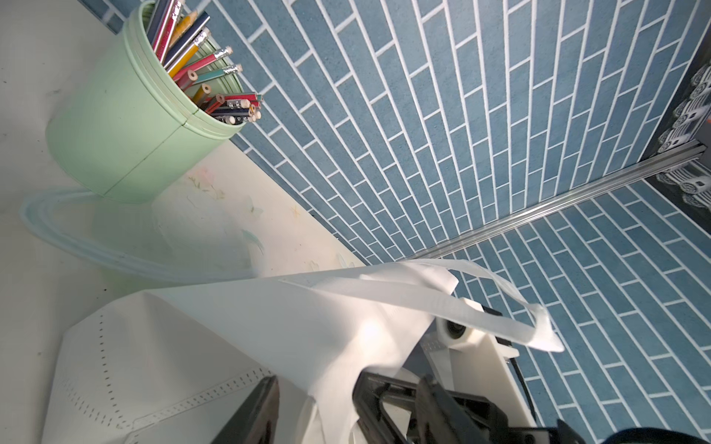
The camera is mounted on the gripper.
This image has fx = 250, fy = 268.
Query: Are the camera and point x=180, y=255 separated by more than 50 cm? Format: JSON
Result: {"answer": false}
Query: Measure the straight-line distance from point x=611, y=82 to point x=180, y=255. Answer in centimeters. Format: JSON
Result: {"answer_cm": 83.5}
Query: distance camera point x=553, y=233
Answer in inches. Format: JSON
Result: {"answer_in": 29.9}
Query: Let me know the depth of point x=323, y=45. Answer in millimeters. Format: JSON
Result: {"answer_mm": 401}
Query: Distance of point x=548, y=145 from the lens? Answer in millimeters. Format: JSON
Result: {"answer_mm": 615}
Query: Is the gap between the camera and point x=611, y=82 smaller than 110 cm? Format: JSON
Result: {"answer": true}
